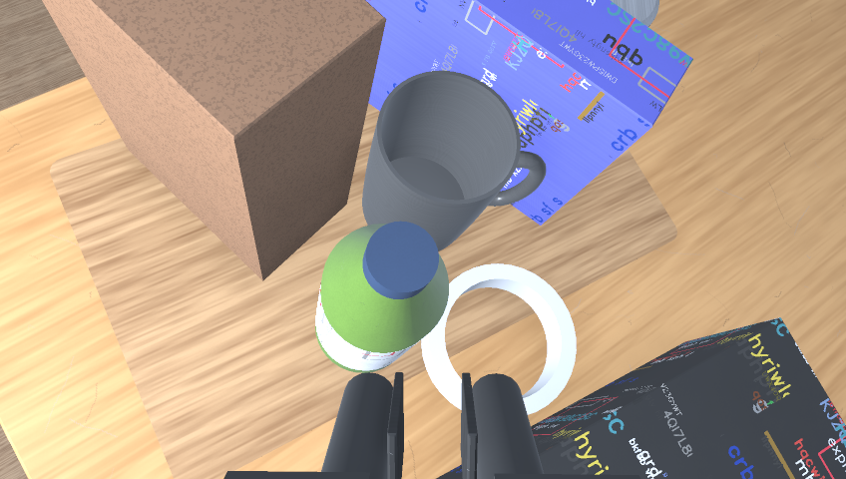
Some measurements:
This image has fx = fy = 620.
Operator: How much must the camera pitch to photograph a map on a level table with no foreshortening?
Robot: 21°
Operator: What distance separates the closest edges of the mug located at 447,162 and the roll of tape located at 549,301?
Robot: 2 centimetres
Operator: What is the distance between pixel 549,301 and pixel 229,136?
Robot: 25 centimetres
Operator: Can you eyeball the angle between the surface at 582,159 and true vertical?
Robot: 0°
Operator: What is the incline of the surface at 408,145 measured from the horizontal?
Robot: 87°
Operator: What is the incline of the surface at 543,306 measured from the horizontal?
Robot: 89°
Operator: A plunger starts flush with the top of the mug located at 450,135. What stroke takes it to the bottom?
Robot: 10 centimetres
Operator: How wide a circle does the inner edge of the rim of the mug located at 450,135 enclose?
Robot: 7 centimetres
